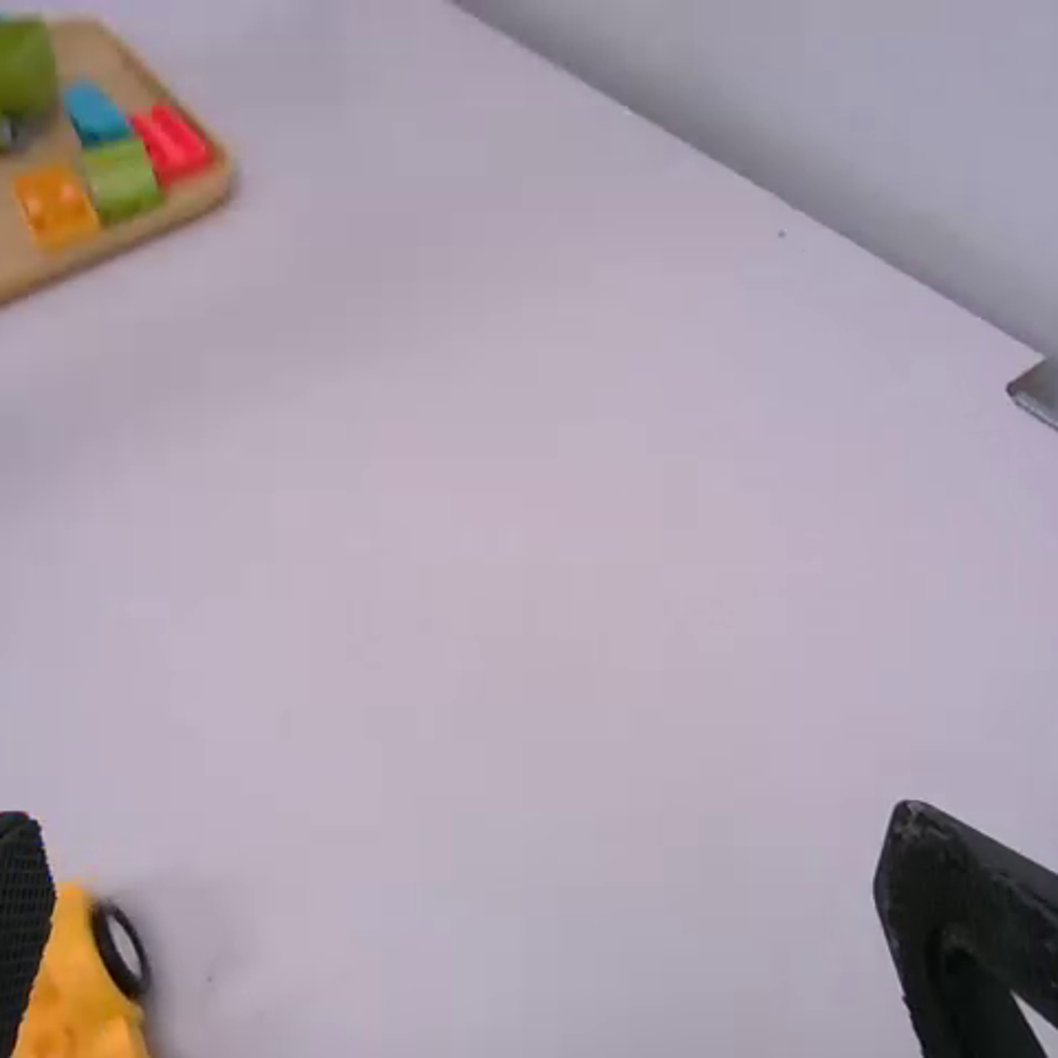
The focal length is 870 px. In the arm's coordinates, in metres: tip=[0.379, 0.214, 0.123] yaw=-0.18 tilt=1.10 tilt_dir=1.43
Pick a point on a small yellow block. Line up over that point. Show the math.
Small yellow block: at (58, 210)
Spot straight below the gripper: (514, 1048)
Offset right in the image ≈ -0.212 m
Offset up in the image ≈ 0.363 m
Image right, in the arm's axes = (cos(yaw), sin(yaw)) = (cos(-0.18), sin(-0.18)) = (0.984, -0.179)
Image up, in the arm's axes = (-sin(yaw), cos(yaw)) = (0.179, 0.984)
Move = offset right · image right + offset up · image up = -0.212 · (0.984, -0.179) + 0.363 · (0.179, 0.984) = (-0.144, 0.395) m
New position = tip + move = (0.379, 0.214) + (-0.144, 0.395) = (0.235, 0.609) m
Length of the move = √((-0.144)² + 0.395²) = 0.420 m
Lined up before the move (within 0.02 m)? 0.420 ≥ 0.02, so no
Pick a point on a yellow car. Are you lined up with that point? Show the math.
Yellow car: at (91, 979)
Spot straight below the gripper: (514, 1048)
Offset right in the image ≈ -0.106 m
Offset up in the image ≈ 0.013 m
Image right, in the arm's axes = (cos(yaw), sin(yaw)) = (cos(-0.18), sin(-0.18)) = (0.984, -0.179)
Image up, in the arm's axes = (-sin(yaw), cos(yaw)) = (0.179, 0.984)
Move = offset right · image right + offset up · image up = -0.106 · (0.984, -0.179) + 0.013 · (0.179, 0.984) = (-0.102, 0.032) m
New position = tip + move = (0.379, 0.214) + (-0.102, 0.032) = (0.277, 0.246) m
Length of the move = √((-0.102)² + 0.032²) = 0.107 m
Lined up (within 0.02 m)? 0.107 ≥ 0.02, so no
